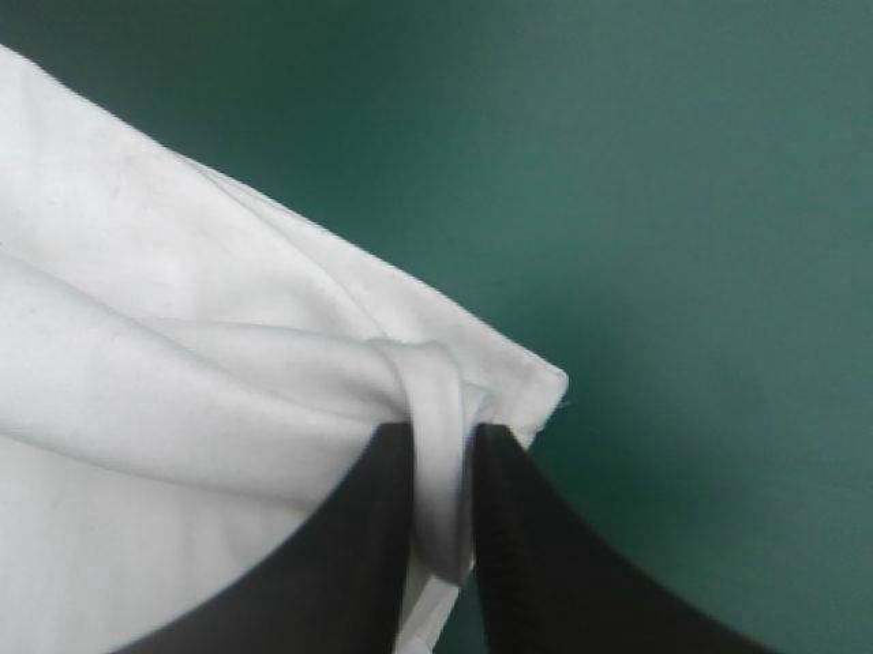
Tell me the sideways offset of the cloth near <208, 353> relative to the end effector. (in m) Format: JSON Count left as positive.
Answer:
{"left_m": 0.055}
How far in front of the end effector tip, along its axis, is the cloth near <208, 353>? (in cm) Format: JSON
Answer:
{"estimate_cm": 4.1}
